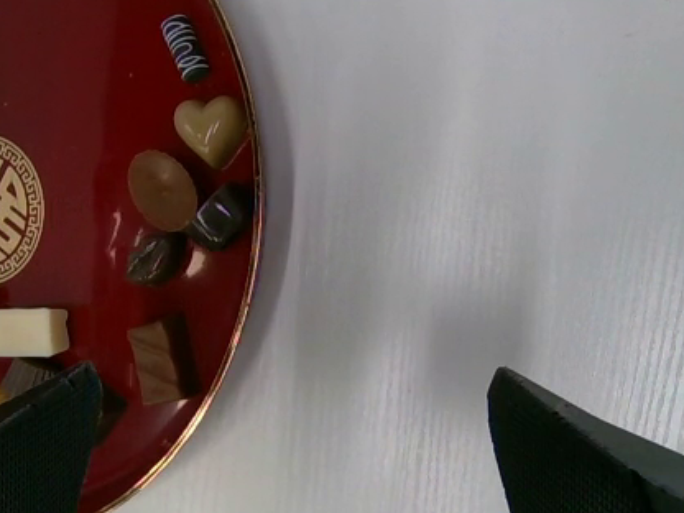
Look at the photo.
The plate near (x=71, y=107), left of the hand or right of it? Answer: left
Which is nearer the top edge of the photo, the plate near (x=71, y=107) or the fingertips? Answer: the plate near (x=71, y=107)
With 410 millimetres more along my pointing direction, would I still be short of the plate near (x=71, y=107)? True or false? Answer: false
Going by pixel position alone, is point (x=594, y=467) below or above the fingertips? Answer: below
